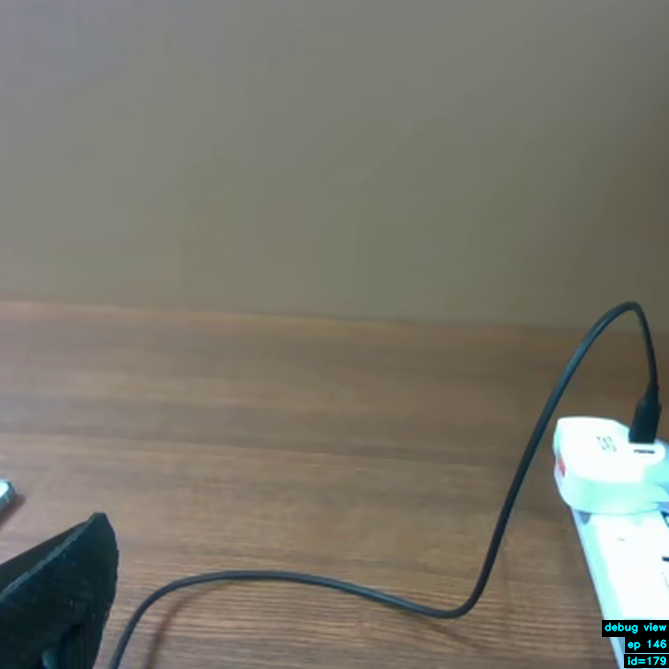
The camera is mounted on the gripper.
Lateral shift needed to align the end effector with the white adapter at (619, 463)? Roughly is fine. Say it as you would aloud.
Right: twelve centimetres
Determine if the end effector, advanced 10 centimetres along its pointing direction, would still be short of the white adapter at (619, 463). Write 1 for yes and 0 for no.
1
